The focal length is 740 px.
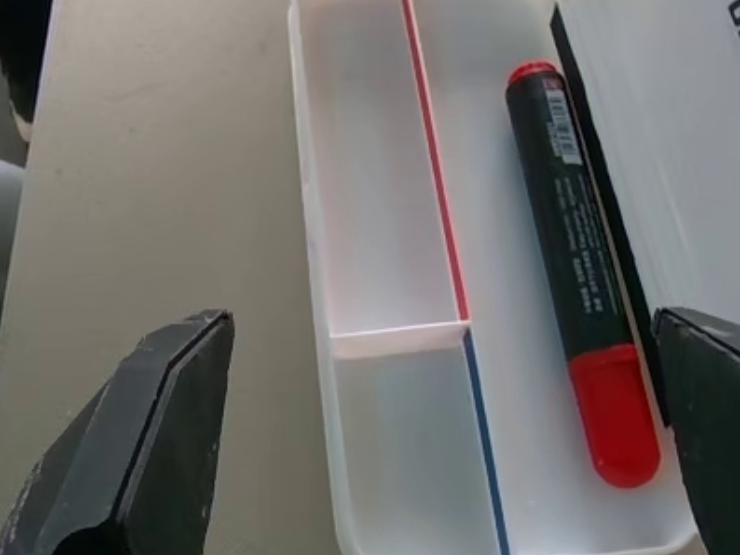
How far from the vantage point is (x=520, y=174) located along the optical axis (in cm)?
22.2

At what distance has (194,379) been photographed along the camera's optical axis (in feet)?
0.34

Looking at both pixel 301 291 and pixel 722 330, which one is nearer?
pixel 722 330

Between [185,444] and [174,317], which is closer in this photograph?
[185,444]

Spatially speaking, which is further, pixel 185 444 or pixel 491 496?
pixel 491 496

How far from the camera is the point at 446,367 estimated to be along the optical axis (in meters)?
0.20

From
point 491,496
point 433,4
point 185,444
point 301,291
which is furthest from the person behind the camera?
point 433,4

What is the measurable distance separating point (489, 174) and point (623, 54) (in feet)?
0.17

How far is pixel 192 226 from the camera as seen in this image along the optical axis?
0.22 metres

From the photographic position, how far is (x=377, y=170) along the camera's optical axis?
226mm

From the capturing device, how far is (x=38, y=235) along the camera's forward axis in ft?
0.70

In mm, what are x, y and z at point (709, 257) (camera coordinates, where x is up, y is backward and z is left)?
(5, -181, -85)

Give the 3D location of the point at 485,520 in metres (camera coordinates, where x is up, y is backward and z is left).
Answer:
(-0.060, -0.179, -0.029)

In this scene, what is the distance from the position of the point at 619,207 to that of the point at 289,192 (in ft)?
0.32

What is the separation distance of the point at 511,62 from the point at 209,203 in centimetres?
10.7

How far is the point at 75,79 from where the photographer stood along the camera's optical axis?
240 millimetres

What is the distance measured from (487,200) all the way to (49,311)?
5.06 inches

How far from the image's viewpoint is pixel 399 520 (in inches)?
7.04

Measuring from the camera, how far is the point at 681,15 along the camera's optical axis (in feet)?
0.65

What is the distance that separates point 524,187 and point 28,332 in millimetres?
147

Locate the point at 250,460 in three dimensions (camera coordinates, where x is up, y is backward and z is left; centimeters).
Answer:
(-4.7, -18.8, 3.0)

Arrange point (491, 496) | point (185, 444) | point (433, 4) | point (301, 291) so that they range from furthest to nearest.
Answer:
point (433, 4), point (301, 291), point (491, 496), point (185, 444)

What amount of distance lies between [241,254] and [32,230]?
61 mm
